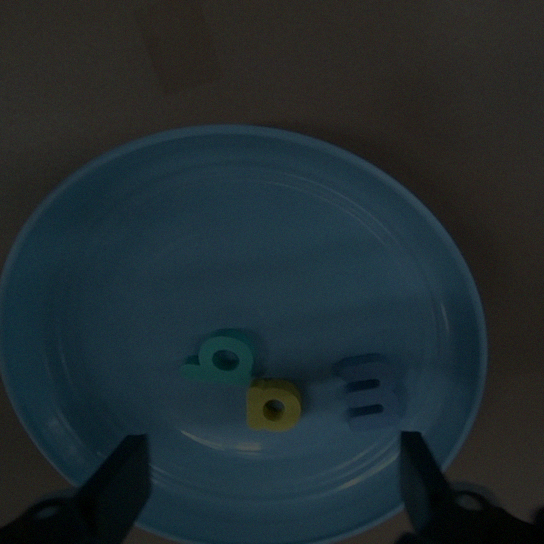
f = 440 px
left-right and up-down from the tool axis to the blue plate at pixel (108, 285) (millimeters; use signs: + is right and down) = (-73, -57)
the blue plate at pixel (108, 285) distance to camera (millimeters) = 185
